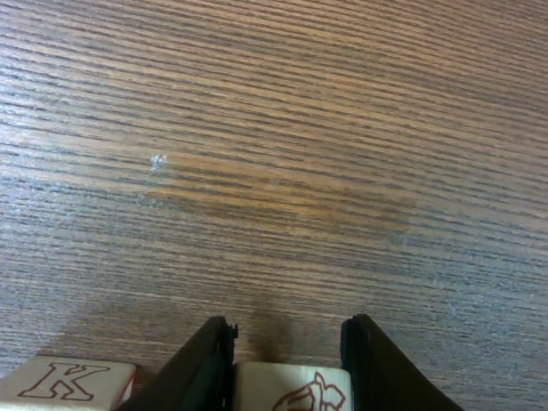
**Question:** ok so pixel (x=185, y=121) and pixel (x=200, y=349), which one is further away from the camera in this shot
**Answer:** pixel (x=185, y=121)

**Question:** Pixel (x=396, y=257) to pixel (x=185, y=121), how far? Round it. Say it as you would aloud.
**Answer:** nine centimetres

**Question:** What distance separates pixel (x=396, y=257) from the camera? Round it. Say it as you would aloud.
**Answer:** thirteen centimetres

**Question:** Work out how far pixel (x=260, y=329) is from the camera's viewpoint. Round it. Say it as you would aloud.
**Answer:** twelve centimetres

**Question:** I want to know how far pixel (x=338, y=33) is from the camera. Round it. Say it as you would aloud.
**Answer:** thirteen centimetres

